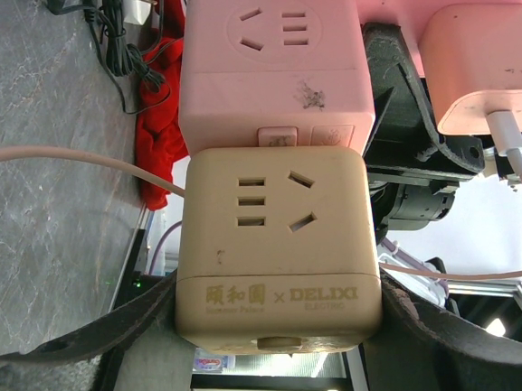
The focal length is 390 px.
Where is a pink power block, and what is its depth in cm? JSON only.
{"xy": [277, 89], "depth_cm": 12.3}
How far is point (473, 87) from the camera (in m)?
0.139
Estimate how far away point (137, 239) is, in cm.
53.0
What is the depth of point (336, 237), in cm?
11.0
